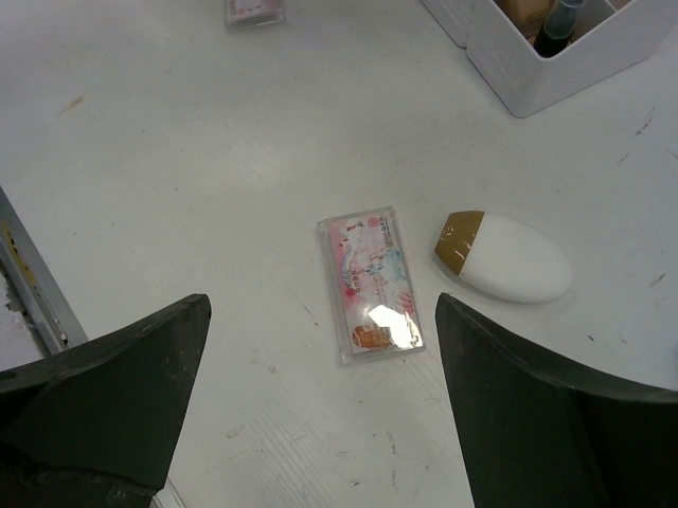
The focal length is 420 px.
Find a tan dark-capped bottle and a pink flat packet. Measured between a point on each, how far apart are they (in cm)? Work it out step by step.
Tan dark-capped bottle: pixel (556, 30), depth ≈ 29.3 cm
Pink flat packet: pixel (370, 284), depth ≈ 31.6 cm
Offset across the image ≈ 22.5 cm
Depth offset = 31.6 − 29.3 = 2.3 cm
Straight-line distance = √(offset across the image² + depth offset²) = √(22.5² + 2.3²) = 22.6 cm
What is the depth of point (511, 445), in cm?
8.8
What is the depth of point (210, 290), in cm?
34.7
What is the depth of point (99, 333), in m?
0.346
